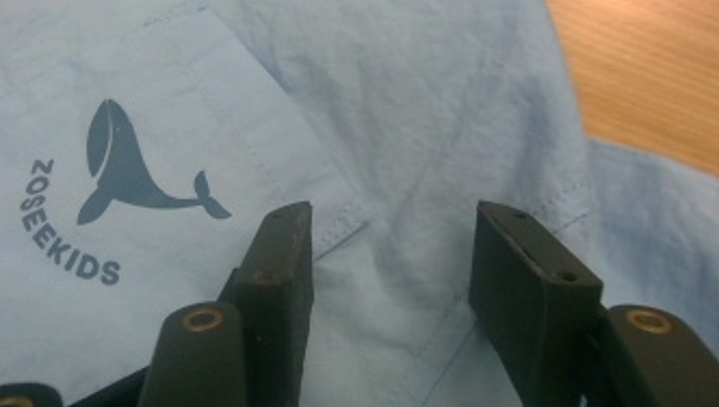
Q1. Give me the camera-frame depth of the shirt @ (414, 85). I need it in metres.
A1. about 0.12 m

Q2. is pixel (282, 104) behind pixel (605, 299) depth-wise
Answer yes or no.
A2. yes

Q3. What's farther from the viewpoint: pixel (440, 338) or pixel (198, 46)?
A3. pixel (198, 46)

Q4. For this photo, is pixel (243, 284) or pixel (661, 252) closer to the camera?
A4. pixel (243, 284)

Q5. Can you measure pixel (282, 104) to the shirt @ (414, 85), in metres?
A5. about 0.03 m

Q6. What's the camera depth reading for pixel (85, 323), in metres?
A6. about 0.10 m

